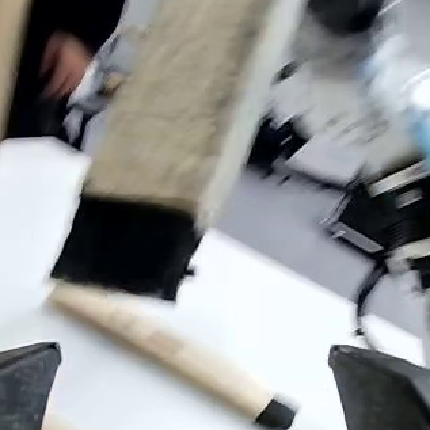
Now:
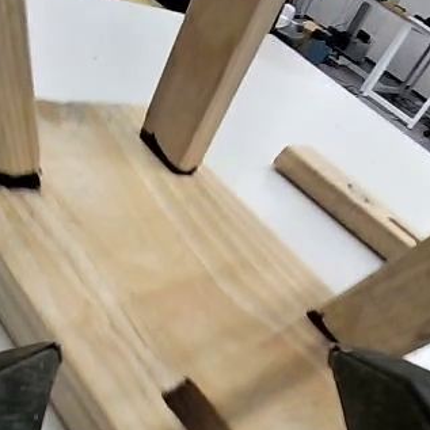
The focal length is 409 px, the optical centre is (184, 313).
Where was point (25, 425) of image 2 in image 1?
on the gripper
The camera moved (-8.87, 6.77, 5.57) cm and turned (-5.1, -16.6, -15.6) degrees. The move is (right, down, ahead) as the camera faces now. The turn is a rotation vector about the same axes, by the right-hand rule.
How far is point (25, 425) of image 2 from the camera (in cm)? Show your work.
Same point in image 1: it moves with the camera, so can't triangulate
Estimated depth ≈ 8.1 cm
